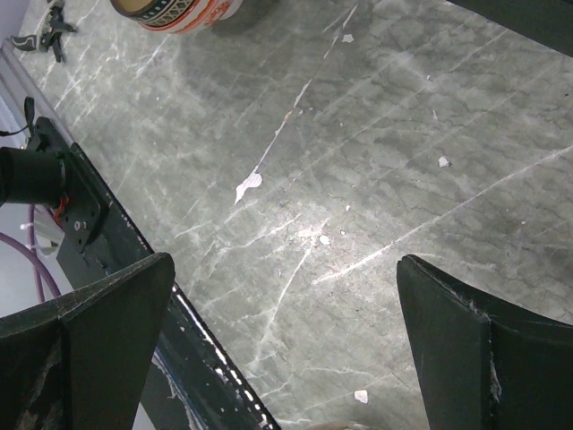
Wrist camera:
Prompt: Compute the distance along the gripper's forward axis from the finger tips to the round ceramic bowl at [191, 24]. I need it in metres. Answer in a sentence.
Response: That'd be 0.213 m.

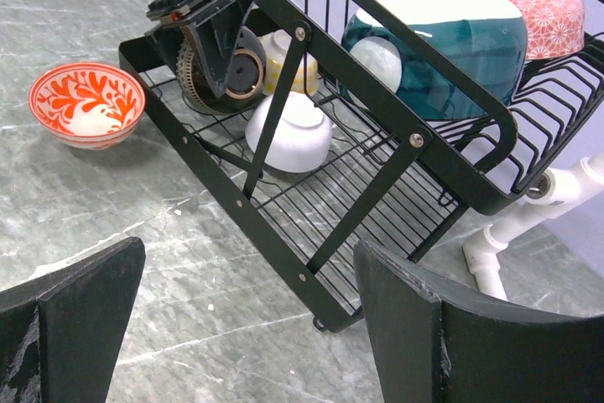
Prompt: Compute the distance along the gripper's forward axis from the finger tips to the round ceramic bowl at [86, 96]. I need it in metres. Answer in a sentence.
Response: That'd be 0.289 m.

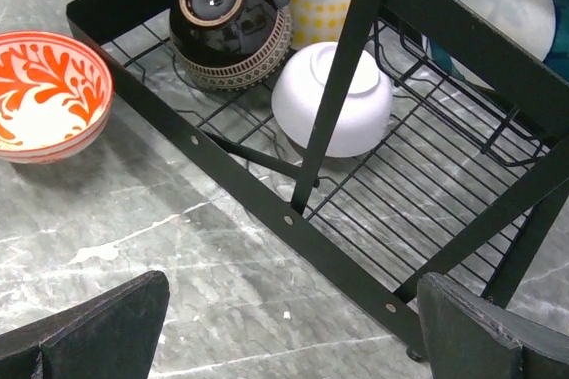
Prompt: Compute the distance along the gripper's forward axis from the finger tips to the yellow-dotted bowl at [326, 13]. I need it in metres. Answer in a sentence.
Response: That'd be 0.335 m.

